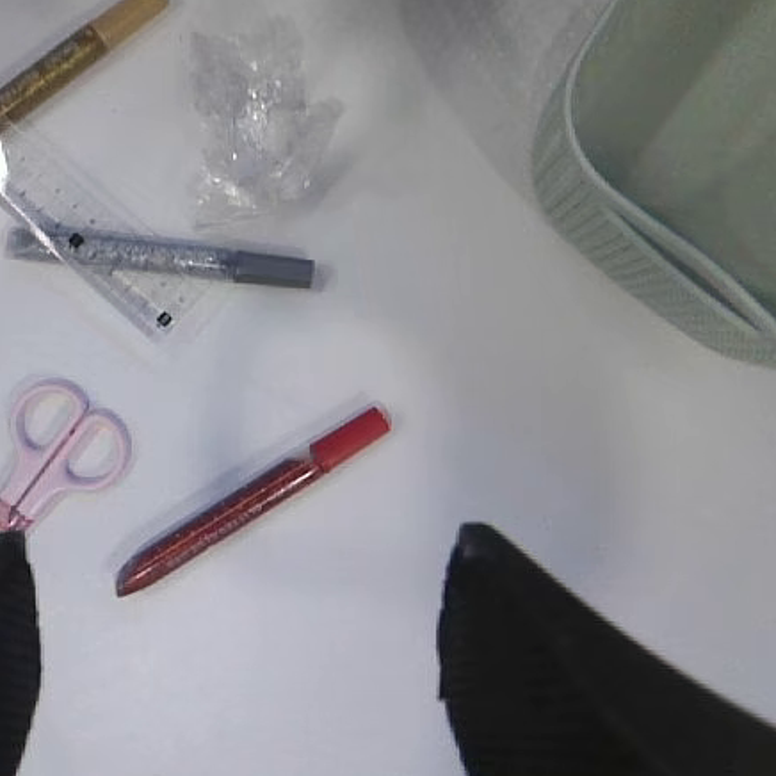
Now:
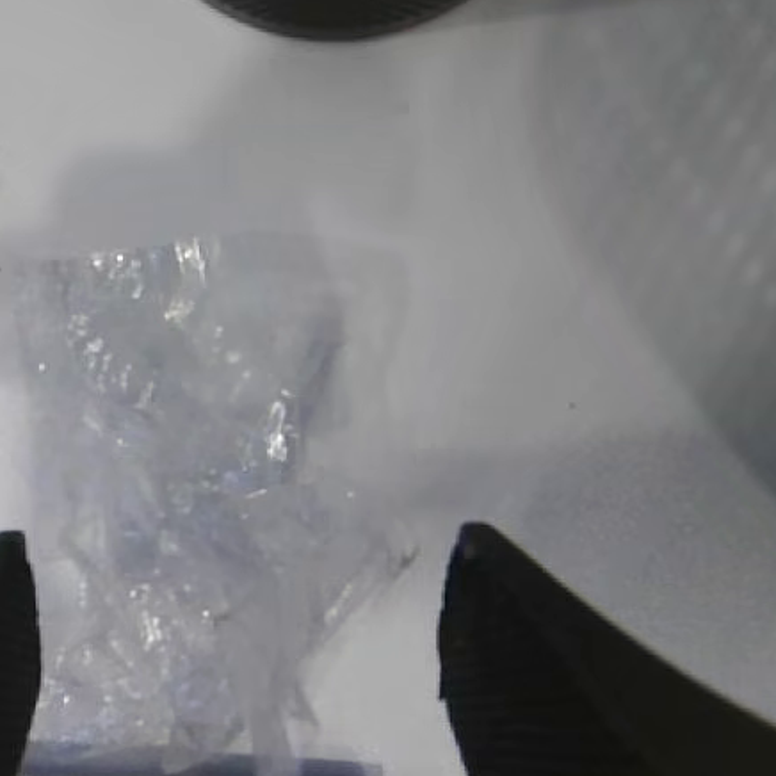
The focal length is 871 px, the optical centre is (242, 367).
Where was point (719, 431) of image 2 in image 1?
[463, 128]
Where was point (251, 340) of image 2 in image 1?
[282, 76]
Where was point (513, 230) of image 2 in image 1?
[390, 43]
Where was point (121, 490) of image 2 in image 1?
[220, 132]
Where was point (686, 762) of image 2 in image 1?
on the gripper
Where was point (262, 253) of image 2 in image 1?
[291, 42]
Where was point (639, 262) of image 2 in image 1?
[437, 60]
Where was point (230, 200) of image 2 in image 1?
[280, 20]
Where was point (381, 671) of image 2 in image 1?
[320, 217]
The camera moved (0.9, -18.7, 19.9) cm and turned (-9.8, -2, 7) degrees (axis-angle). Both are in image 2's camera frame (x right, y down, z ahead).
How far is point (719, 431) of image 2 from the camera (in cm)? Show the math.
Same point in image 1: (463, 128)
Lens distortion: small
With the camera's turn undone = (463, 128) rotated by (9.8, 2, -7) degrees = (469, -75)
Shift in y = -75 - 431 = -506 px
Pixels from centre = -75 - 367 = -442 px
Depth = (focal length × move down - pixels from centre × move ahead) / shift = (871 × (-18.7) - (-442) × 19.9) / (-506) = (-16287.7 - (-8795.8)) / (-506) = -7491.9 / (-506) = 14.8 cm
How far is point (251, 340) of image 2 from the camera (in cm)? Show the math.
Same point in image 1: (282, 76)
Lens distortion: small
With the camera's turn undone = (282, 76) rotated by (9.8, 2, -7) degrees = (269, -107)
Shift in y = -107 - 340 = -447 px
Pixels from centre = -107 - 367 = -474 px
Depth = (focal length × move down - pixels from centre × move ahead) / shift = (871 × (-18.7) - (-474) × 19.9) / (-447) = (-16287.7 - (-9432.6)) / (-447) = -6855.1 / (-447) = 15.3 cm
